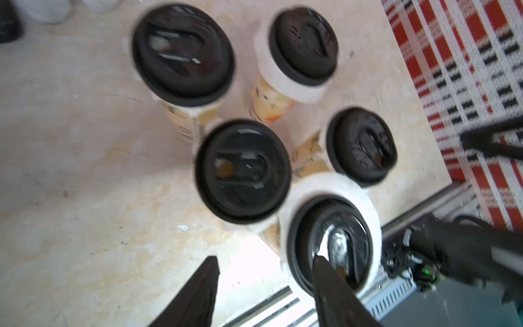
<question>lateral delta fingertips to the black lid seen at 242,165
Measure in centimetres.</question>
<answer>Left: 2 centimetres.</answer>
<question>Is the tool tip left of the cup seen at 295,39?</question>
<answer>Yes.</answer>
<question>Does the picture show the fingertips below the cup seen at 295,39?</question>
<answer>Yes.</answer>
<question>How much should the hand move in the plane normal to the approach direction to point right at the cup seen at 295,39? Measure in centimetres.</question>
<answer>Right: 3 centimetres and up: 11 centimetres.</answer>
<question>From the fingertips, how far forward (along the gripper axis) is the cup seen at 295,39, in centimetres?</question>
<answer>16 centimetres.</answer>
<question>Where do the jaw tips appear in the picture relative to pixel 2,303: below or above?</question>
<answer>Above.</answer>
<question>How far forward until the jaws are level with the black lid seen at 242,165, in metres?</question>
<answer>0.07 metres.</answer>
